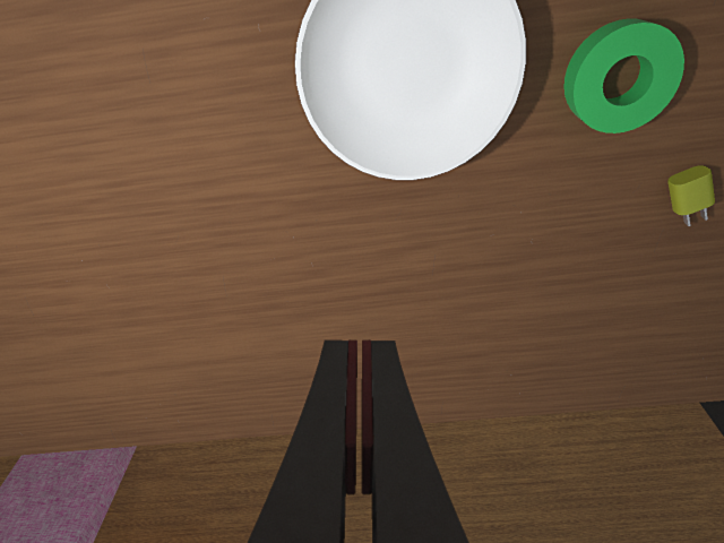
Question: The bowl at <410, 79> — depth? A rough figure will do. Write numbers in words.
Answer: three hundred thirty-six millimetres

Question: The spot at <674, 199> — depth? A rough figure will do. Write numbers in words.
Answer: three hundred seventy-seven millimetres

Question: The plug at <691, 191> — depth? A rough figure will do. Write numbers in words.
Answer: three hundred sixty-seven millimetres

Question: The spot at <58, 220> — depth? A rough figure will do. Write numbers in words.
Answer: four hundred four millimetres

Question: The spot at <264, 256> — depth? A rough figure will do. Write numbers in words.
Answer: four hundred twenty-three millimetres

Question: The spot at <665, 296> — depth? A rough figure will do. Write numbers in words.
Answer: four hundred forty-four millimetres

Question: Along the viewing direction, how far away is the spot at <528, 60>? A rough figure will do. Write numbers in words.
Answer: three hundred thirty-two millimetres

Question: How far is the bowl at <410, 79> from the spot at <264, 256>? A rough figure will do. Write numbers in words.
Answer: one hundred eighty-nine millimetres

